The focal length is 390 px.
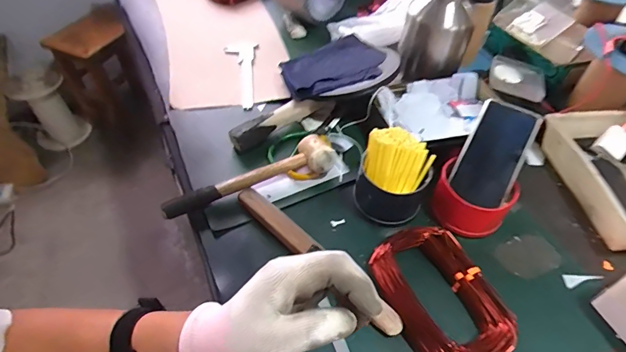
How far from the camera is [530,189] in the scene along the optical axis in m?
0.64

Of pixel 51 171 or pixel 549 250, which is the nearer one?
pixel 549 250

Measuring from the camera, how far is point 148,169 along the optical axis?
1449 mm

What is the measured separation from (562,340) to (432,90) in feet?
1.40

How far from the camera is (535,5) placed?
83.6 cm

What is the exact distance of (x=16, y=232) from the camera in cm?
141.9

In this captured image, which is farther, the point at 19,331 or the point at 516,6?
the point at 516,6

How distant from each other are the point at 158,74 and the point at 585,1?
0.92 meters

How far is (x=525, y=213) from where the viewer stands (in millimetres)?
604

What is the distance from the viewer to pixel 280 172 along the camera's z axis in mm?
601

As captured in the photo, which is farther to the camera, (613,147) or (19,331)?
(613,147)

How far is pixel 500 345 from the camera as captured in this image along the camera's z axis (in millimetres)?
433

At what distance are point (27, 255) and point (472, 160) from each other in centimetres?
152.7

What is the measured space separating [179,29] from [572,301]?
0.99 metres

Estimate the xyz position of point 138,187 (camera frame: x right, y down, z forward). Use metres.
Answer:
(-0.643, 0.041, 1.452)

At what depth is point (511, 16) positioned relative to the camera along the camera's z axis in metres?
0.84

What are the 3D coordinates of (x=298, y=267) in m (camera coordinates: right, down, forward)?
(-0.011, 0.066, 0.287)

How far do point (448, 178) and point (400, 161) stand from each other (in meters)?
0.07

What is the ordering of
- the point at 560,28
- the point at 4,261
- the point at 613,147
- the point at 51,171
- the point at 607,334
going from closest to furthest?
the point at 607,334
the point at 613,147
the point at 560,28
the point at 4,261
the point at 51,171

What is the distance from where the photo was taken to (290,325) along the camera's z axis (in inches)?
10.66

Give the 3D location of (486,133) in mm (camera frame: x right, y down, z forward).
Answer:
(250, -62, 570)

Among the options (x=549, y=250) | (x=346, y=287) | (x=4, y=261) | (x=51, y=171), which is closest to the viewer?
(x=346, y=287)

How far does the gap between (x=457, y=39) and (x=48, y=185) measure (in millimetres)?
1568
